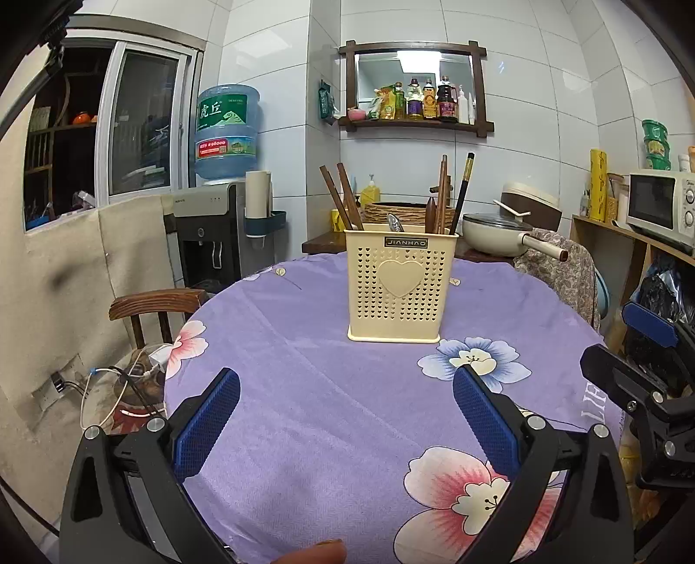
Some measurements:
Query: Ignoring the half of the frame that the pot located at (x=493, y=234) is missing from, which half remains to look at, left or right?
a. right
b. left
Result: a
Query: A puck slides from the pot located at (x=493, y=234) horizontally toward the left border of the image. Will it go over the image's central vertical line?
a. yes
b. no
Result: a
